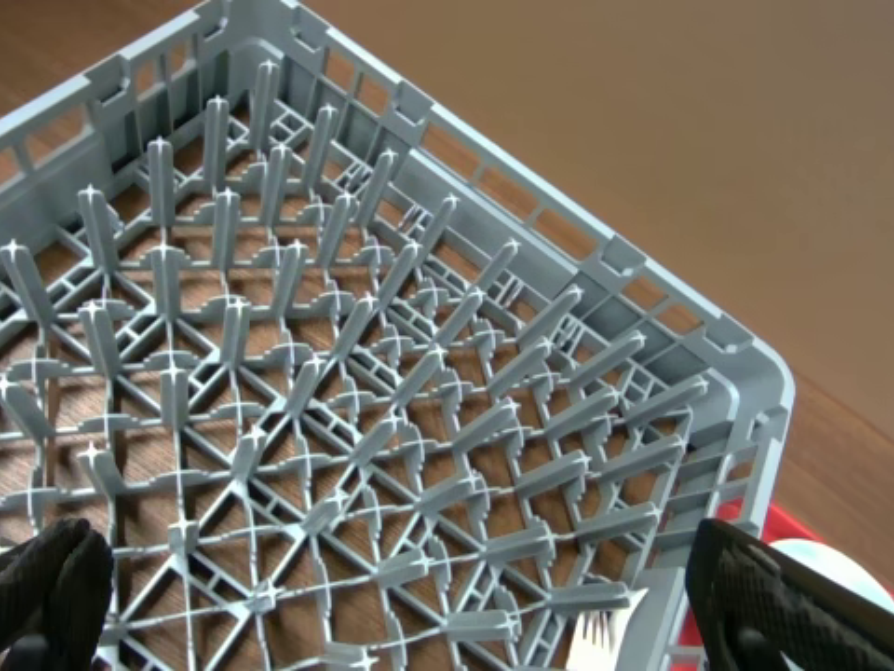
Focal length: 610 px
Input: Stitching this image onto the left end of a panorama, would the white fork at x=602, y=640 sit nearer the stitch line than the far edge?
(a) no (b) yes
Output: b
Input: Is the white fork at x=602, y=640 less or more of a hazard to an arm working on the right side of the view than to one on the left?
(a) less (b) more
Output: b
